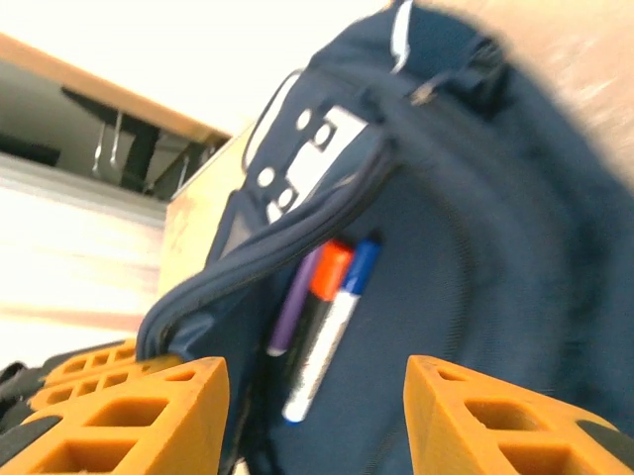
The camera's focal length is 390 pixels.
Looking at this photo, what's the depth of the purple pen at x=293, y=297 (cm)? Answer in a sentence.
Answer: Measured from the camera, the purple pen at x=293, y=297 is 28.2 cm away.
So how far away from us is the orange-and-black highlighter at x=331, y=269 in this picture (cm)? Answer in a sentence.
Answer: The orange-and-black highlighter at x=331, y=269 appears at a camera distance of 26.3 cm.
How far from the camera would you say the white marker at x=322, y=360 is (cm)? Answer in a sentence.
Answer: The white marker at x=322, y=360 appears at a camera distance of 25.7 cm.
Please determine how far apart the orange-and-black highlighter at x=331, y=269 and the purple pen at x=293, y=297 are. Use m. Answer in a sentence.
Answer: The estimated distance from the purple pen at x=293, y=297 to the orange-and-black highlighter at x=331, y=269 is 0.039 m.
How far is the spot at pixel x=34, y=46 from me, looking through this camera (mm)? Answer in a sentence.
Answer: The depth of the spot at pixel x=34, y=46 is 516 mm.
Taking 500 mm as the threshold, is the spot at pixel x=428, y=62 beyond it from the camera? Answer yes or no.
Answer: no
